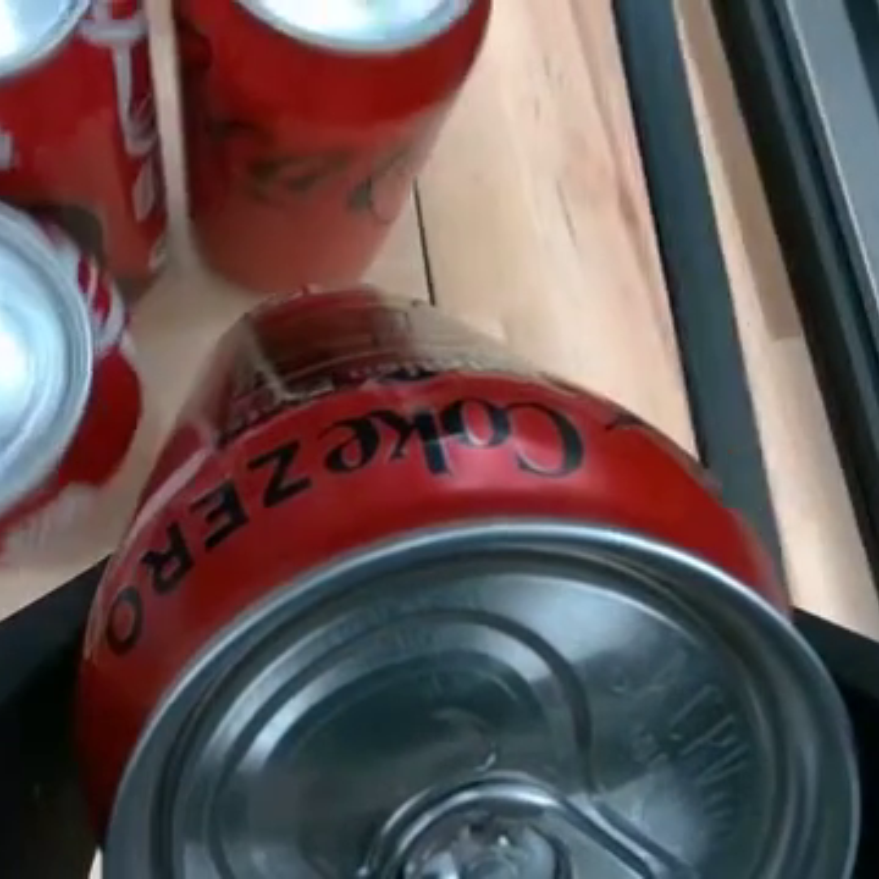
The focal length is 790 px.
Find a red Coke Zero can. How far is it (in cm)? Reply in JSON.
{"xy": [430, 611], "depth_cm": 6.1}
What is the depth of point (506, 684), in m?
0.064
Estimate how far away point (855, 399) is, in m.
0.325
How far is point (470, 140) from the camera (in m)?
0.328
